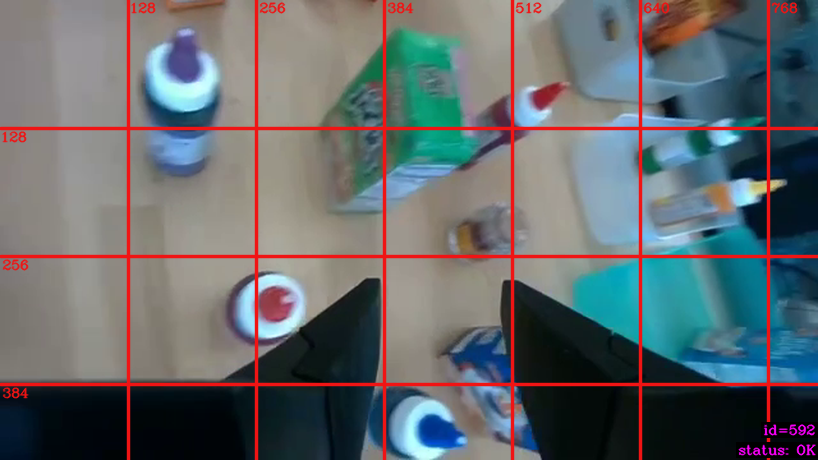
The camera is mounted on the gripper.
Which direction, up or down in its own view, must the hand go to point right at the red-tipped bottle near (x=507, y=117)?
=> Up
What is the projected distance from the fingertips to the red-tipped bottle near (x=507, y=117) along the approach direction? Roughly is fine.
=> Approximately 9 inches
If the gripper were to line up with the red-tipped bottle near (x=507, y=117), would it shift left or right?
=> Right
